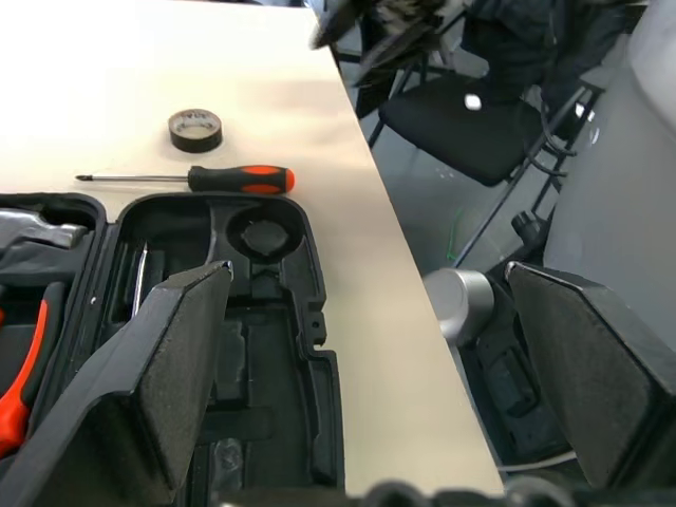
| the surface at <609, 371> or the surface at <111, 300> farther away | the surface at <111, 300> |
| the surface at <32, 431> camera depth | 19.9 cm |
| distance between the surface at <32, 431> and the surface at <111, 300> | 8.2 cm |
